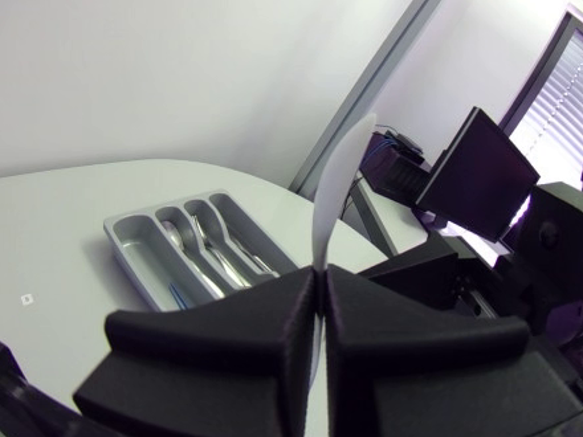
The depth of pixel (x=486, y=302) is 5.2 inches.
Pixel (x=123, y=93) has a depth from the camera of 19.5 inches.
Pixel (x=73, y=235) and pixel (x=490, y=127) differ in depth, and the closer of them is pixel (x=73, y=235).
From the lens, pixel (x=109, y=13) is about 13.6 inches away.
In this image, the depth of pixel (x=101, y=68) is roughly 16.4 inches.
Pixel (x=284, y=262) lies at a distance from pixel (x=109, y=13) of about 21.9 inches.
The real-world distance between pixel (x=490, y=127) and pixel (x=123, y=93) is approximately 46.3 inches.
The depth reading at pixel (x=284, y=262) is 22.4 inches.
